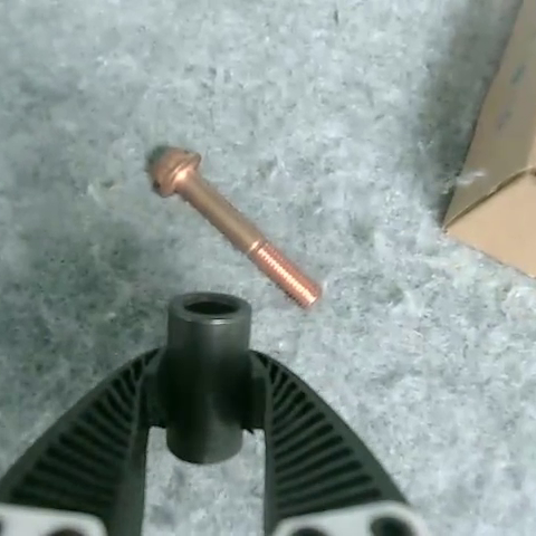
Q: How far away does the black sleeve sit from the point where this was shot?
[A] 8in [B] 4in [C] 2in [D] 1in
A: B
